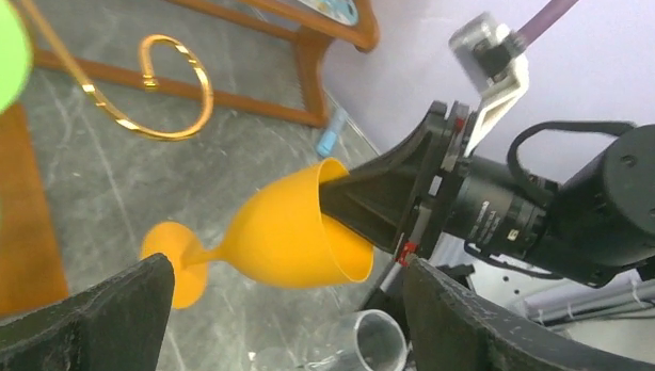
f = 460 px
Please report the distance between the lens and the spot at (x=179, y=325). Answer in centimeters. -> 46.6 centimeters
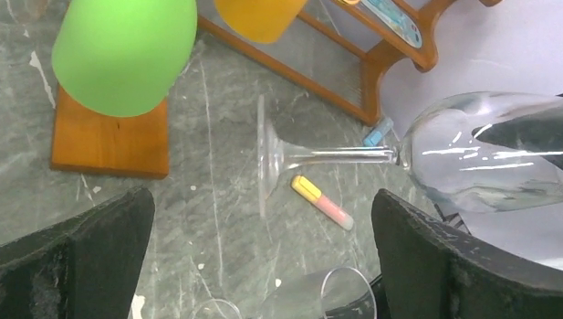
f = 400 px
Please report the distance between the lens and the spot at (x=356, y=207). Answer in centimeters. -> 64.9 centimeters
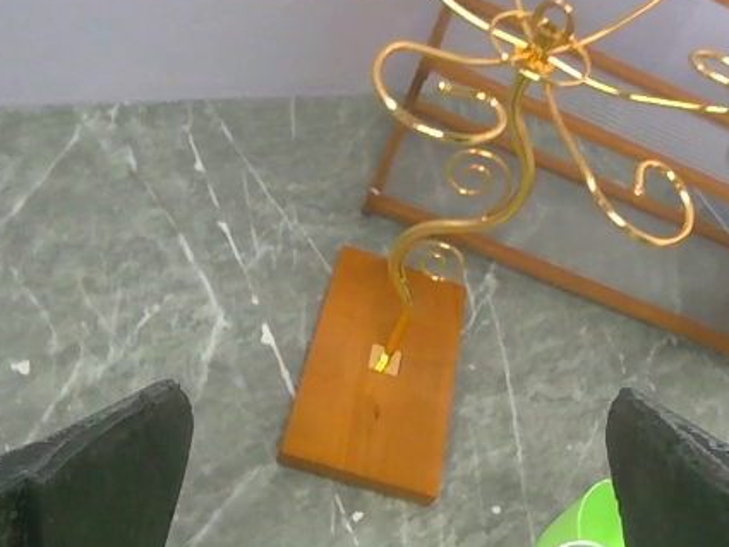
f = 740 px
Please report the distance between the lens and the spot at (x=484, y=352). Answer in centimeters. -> 65.5 centimeters
